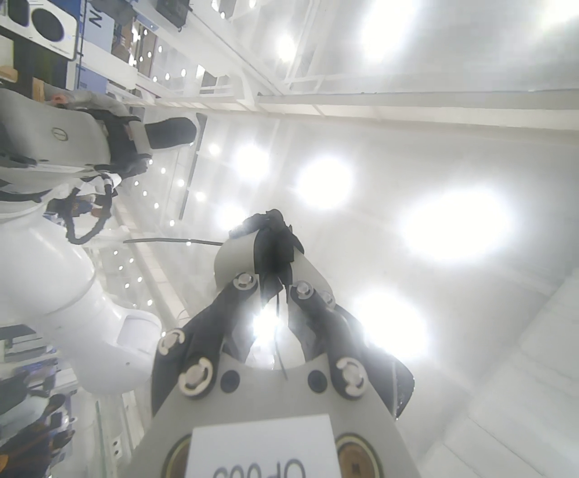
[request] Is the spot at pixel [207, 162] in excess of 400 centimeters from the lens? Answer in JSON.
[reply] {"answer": true}
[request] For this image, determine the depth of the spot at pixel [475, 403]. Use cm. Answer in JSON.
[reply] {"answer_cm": 381}
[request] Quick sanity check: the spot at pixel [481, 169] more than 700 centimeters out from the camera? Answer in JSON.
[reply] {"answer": false}
